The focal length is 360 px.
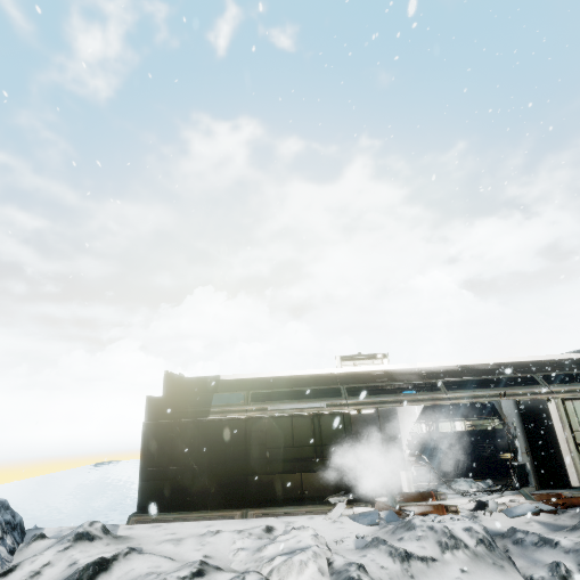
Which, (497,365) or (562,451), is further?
(497,365)

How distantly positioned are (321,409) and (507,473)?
36.2 ft

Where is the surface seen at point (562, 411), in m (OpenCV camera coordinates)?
(9.15, 4.23, 12.74)

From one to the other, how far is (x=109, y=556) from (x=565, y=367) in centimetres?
1717

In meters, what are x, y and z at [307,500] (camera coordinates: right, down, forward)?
(0.50, 6.85, 11.68)

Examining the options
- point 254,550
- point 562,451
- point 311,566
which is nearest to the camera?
point 311,566

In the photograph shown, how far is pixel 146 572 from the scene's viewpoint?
23.6 feet

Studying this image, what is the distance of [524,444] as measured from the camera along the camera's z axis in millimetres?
12136

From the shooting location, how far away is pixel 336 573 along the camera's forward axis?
7004mm

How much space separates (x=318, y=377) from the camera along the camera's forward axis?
15.6 meters

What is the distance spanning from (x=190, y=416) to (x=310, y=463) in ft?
14.6

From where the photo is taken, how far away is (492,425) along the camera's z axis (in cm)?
2052

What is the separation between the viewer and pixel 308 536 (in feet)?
27.3

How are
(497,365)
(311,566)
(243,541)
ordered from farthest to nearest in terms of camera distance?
1. (497,365)
2. (243,541)
3. (311,566)

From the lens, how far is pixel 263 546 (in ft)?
26.7

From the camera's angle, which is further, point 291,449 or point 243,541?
point 291,449

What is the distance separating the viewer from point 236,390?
49.1 ft

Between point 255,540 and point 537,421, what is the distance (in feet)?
32.9

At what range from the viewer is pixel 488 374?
15205 millimetres

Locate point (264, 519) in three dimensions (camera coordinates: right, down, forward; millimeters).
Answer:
(-779, 6867, 10740)

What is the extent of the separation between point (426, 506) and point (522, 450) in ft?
13.0

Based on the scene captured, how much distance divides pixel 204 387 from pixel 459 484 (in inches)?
393

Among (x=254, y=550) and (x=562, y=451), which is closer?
(x=254, y=550)
